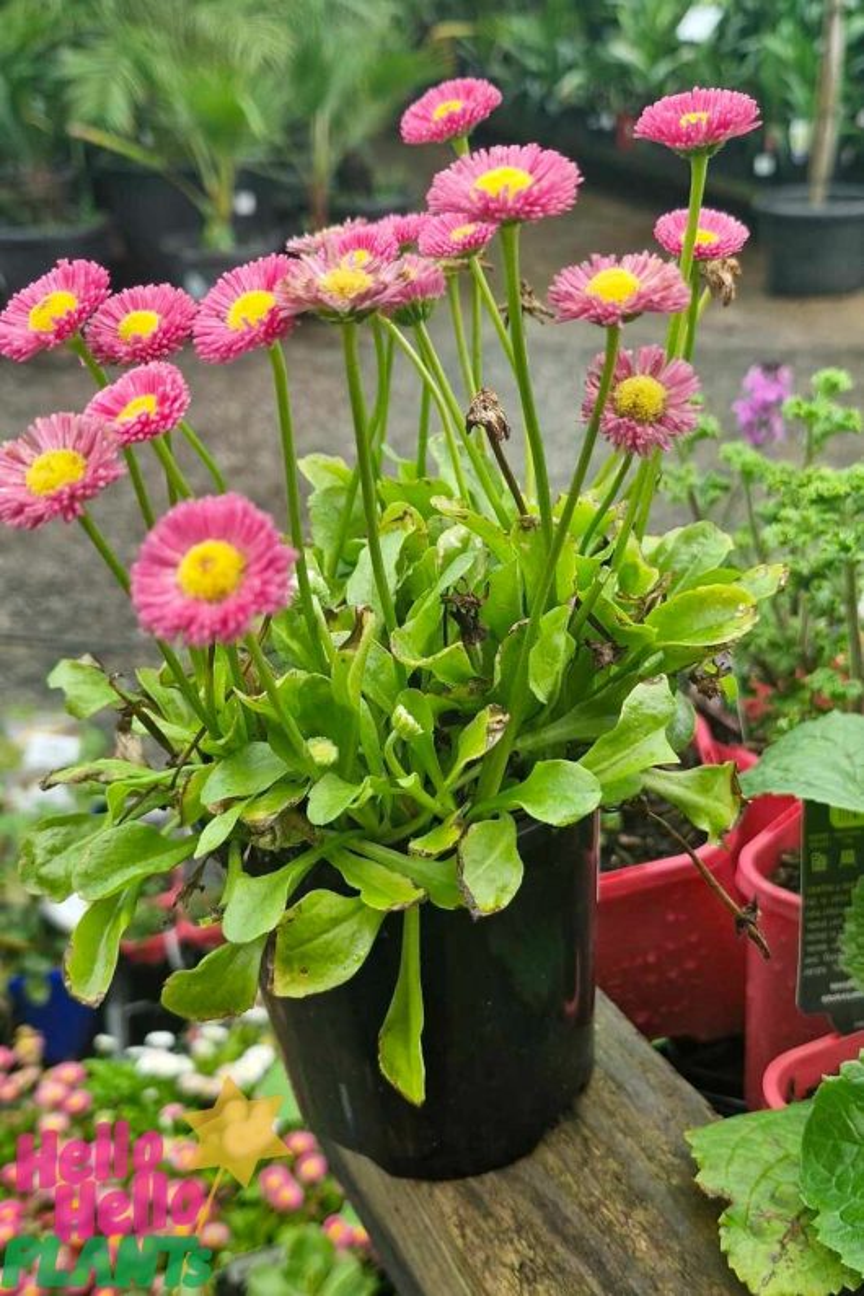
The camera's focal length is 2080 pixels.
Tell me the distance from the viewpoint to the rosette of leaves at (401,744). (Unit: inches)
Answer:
Depth: 30.4 in.
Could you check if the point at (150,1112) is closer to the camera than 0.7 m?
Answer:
nope
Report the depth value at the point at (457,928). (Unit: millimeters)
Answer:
It's roughly 765 mm from the lens.
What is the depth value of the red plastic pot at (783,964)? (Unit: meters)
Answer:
Roughly 0.868 m from the viewpoint.
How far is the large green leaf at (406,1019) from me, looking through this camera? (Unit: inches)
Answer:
The large green leaf at (406,1019) sits about 29.7 in away.
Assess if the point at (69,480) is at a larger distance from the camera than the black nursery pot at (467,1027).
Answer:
nope
